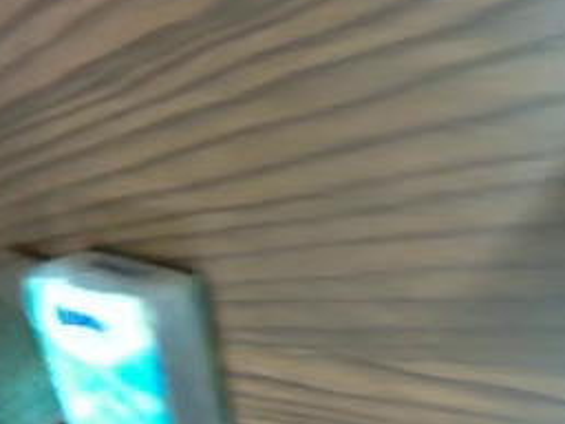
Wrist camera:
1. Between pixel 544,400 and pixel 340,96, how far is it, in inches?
3.5
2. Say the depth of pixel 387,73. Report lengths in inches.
6.3
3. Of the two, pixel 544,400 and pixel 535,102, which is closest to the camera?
pixel 535,102
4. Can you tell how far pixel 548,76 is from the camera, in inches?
5.4
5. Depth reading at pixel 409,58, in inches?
6.2
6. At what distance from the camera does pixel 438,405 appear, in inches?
7.3
